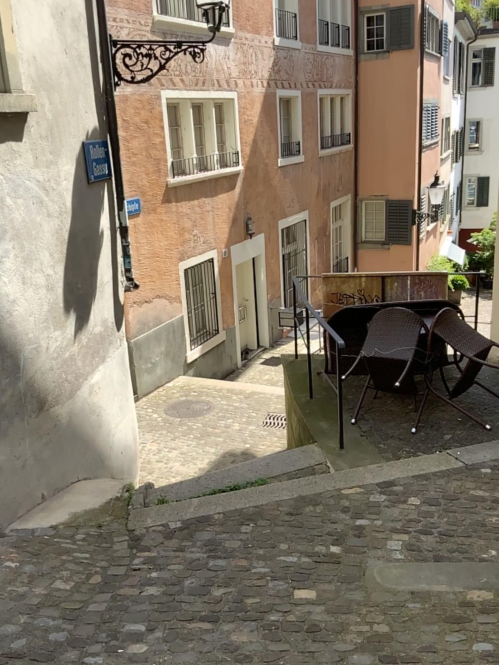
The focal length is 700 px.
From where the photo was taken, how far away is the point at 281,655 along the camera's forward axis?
2694mm

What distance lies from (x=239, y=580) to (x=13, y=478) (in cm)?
159

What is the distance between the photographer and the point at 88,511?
4.42 m

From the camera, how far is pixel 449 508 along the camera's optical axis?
13.5 feet

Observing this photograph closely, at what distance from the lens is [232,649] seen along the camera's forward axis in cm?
276

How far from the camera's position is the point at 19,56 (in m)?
4.17

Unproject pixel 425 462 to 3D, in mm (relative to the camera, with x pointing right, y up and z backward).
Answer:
(1219, -897, -4812)

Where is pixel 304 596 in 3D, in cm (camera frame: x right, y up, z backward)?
(25, -121, -319)

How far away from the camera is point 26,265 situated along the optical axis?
431 cm

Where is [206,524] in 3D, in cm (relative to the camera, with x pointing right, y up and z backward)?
(-26, -116, -418)

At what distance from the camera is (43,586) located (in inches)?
133

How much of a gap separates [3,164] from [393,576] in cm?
305

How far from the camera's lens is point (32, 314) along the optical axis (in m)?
4.40

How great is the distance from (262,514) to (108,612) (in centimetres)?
134

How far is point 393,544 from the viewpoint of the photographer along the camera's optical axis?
374 centimetres
